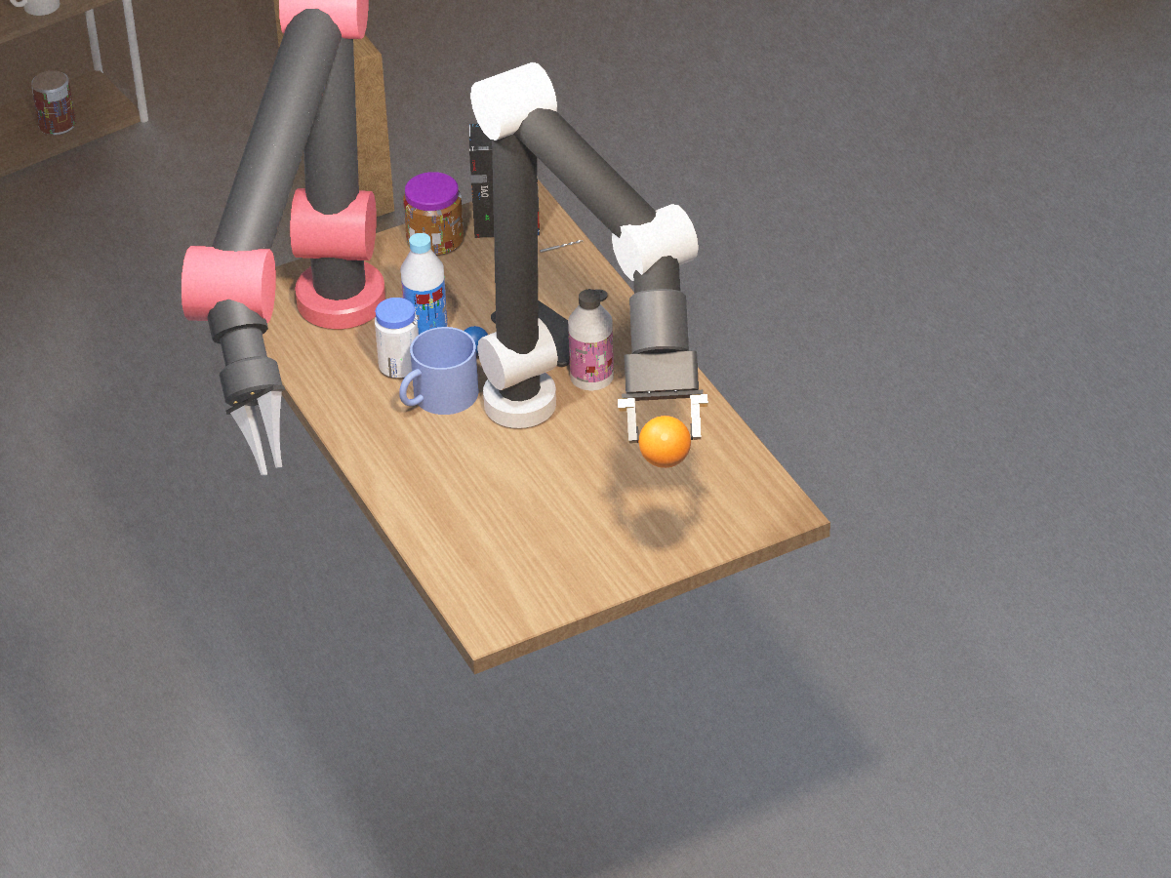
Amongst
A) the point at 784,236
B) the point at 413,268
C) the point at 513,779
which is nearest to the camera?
the point at 413,268

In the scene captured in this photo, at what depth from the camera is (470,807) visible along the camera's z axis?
4.916 meters

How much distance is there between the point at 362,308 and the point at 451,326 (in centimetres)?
13.1

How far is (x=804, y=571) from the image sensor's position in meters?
5.289

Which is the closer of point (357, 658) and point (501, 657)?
point (501, 657)

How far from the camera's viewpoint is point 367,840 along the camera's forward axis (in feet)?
15.979

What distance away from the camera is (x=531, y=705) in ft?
16.647

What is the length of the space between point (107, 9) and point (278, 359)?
2.311 m

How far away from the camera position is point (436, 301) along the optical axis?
4.461 meters

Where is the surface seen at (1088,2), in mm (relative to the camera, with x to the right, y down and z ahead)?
(1045, -907, 6519)

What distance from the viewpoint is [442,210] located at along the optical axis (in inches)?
181.36

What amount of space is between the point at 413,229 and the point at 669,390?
774mm

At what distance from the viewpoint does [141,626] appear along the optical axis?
17.159ft

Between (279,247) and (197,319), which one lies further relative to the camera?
(279,247)

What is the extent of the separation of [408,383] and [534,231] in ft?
1.066

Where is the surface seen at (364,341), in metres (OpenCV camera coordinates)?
(-0.318, -0.140, 4.517)

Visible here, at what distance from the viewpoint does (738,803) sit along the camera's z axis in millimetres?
4908
